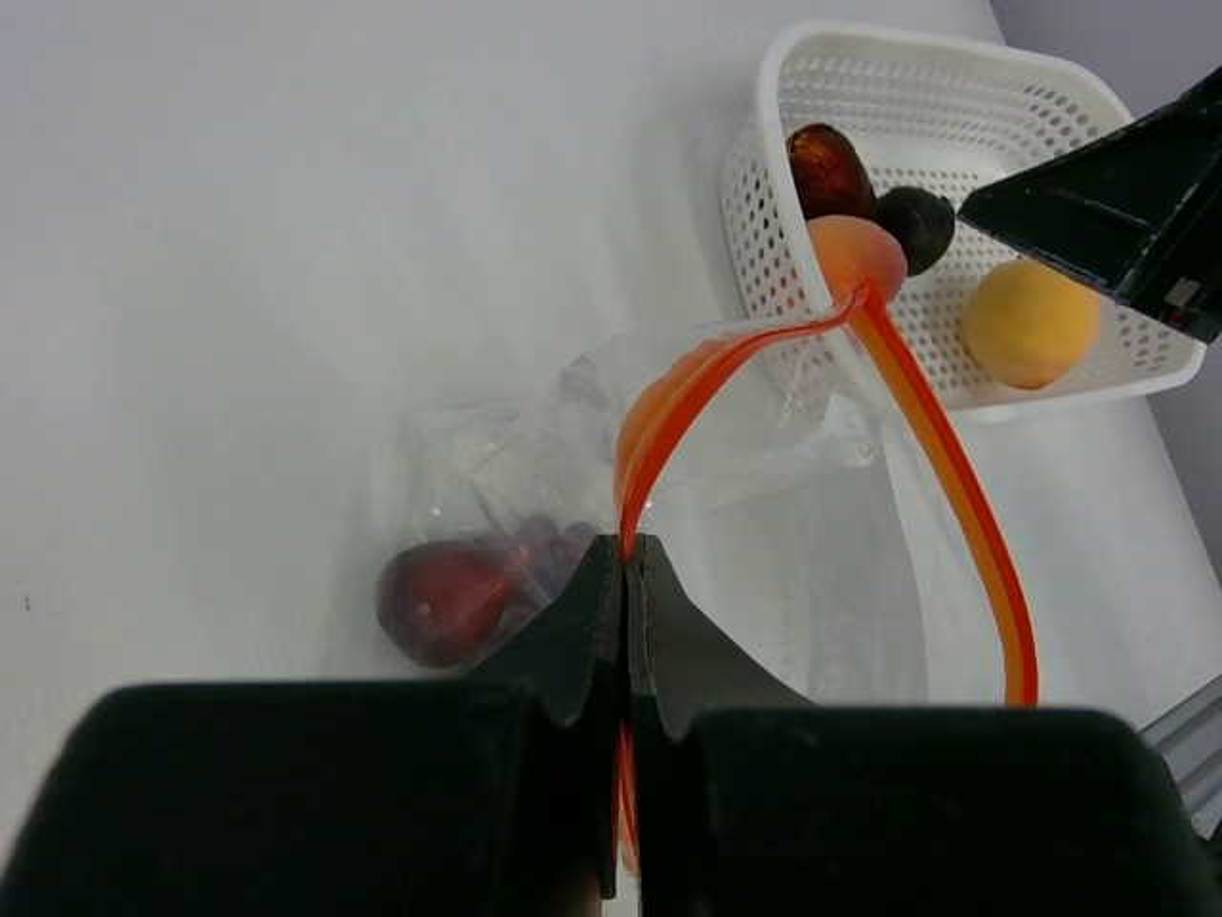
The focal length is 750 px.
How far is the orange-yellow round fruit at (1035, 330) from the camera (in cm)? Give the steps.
Physical span ≈ 7.8 cm
Edges: (970, 296), (1083, 355)
Apparent span = √((1083 − 970)² + (355 − 296)²) = 127 px
Depth = focal length × physical span / apparent span = 750 × 7.8 / 127 = 46.1 cm
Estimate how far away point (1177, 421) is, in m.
0.614
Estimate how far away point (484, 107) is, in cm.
40.7
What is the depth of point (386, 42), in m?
0.392
